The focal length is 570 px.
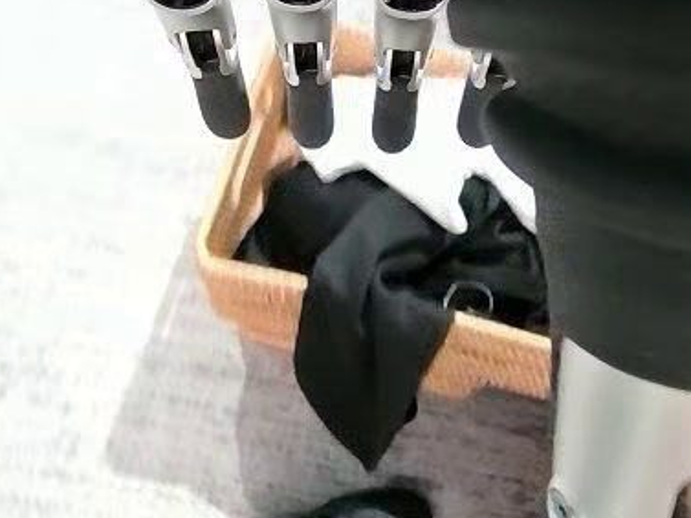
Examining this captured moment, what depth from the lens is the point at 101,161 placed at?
73.6cm

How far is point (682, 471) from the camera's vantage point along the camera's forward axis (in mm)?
74

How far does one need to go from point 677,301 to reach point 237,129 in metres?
0.140

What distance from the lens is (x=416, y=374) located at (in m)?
0.450

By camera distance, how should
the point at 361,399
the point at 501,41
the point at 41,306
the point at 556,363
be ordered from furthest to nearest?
the point at 41,306
the point at 361,399
the point at 556,363
the point at 501,41

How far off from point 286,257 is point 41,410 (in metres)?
0.325

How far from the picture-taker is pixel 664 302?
0.209 feet

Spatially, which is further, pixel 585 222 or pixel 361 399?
pixel 361 399

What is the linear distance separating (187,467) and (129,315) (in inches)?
7.21

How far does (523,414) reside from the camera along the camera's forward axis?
64.4cm

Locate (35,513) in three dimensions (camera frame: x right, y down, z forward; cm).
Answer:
(-30.0, 24.6, 55.4)

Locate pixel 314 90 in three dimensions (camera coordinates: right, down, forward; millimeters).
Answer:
(-9, -48, 162)

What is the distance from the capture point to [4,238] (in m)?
0.676

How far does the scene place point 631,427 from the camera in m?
0.074

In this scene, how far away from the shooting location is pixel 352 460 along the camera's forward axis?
60.7cm

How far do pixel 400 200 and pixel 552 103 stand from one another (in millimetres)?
404

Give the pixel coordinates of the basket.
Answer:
[484,357]

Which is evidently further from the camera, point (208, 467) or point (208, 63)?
point (208, 467)
